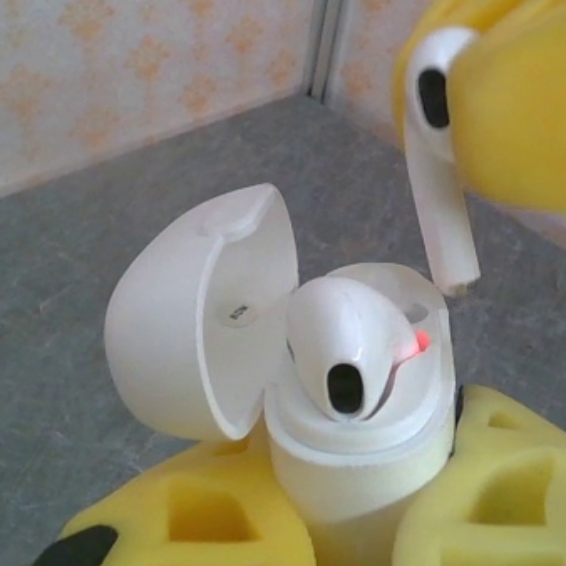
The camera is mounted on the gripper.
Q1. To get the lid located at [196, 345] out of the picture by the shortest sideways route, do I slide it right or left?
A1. Left.

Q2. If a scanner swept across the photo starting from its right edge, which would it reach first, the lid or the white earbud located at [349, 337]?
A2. The white earbud.

